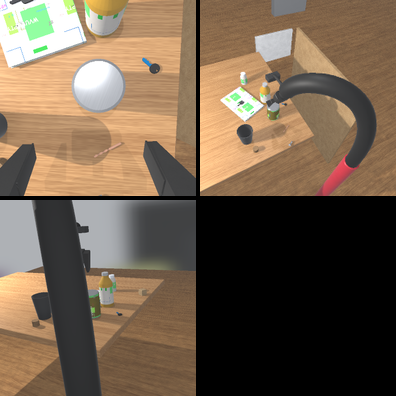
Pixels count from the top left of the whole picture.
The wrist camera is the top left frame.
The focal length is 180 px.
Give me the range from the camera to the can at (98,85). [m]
0.241
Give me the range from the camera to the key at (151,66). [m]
0.352
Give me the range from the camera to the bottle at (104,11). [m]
0.241
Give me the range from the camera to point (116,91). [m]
0.242
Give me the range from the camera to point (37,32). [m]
0.333
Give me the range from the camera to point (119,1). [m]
0.232
